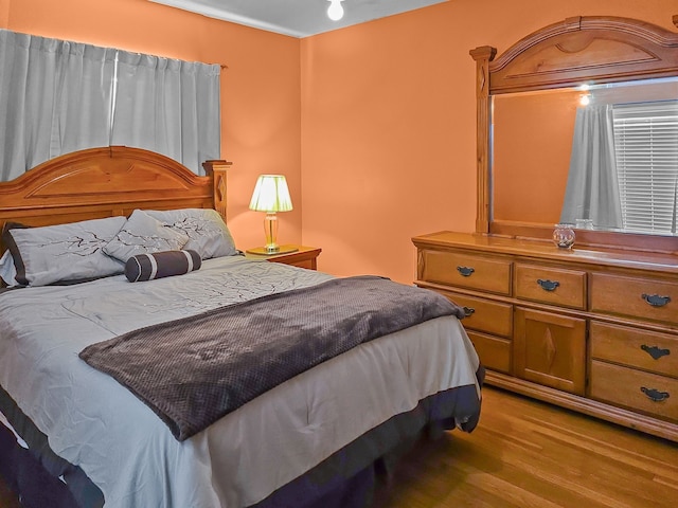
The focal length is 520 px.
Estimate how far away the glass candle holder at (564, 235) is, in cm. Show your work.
Edges: (564, 224), (564, 248)
Actual size ≈ 13.9 cm
Size in pixels = 248 − 224 = 24 px
Depth = focal length × actual size ÷ size in pixels = 520 × 13.9 ÷ 24 = 301.2 cm
